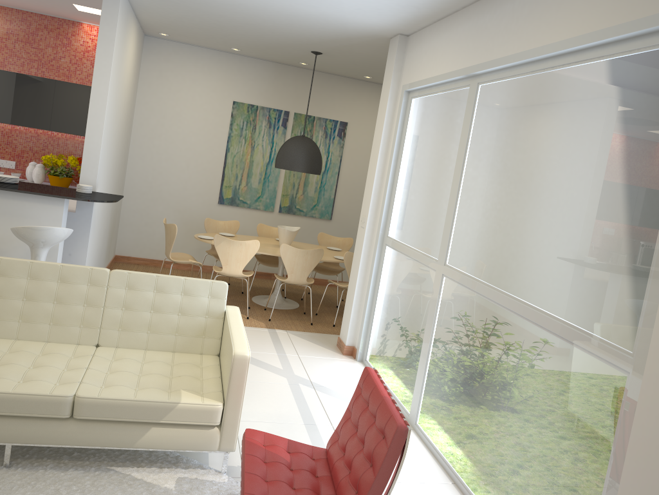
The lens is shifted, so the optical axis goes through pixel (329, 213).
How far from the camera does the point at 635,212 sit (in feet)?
8.15

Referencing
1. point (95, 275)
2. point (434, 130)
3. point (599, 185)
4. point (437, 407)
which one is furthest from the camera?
point (434, 130)

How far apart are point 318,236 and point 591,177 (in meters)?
5.46

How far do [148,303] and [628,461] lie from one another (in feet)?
9.42

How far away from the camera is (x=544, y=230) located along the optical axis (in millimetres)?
3097

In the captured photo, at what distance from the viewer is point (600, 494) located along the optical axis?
245 centimetres

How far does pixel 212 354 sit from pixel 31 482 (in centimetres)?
127

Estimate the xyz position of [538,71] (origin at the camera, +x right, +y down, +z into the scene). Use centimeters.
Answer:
(123, -83, 335)

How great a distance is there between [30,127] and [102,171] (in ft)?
8.40

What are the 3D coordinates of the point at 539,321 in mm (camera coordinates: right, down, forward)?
(1108, 569, 3004)

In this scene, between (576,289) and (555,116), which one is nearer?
(576,289)

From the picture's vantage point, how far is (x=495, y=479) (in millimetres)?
3209

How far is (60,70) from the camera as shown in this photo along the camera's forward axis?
301 inches

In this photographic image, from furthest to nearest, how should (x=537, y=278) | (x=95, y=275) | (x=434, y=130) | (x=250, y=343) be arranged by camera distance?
(x=250, y=343) > (x=434, y=130) > (x=95, y=275) > (x=537, y=278)

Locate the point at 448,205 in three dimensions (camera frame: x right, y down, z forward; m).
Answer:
(0.88, -0.06, 4.24)

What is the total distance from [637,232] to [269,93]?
6522mm

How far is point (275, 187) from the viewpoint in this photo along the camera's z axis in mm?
8483

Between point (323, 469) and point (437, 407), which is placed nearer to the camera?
point (323, 469)

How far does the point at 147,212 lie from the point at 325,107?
3.01 m

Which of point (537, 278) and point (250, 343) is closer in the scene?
point (537, 278)

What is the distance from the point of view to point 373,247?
5.59 meters

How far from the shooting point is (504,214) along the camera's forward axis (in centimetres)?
350

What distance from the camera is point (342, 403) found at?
14.8 feet
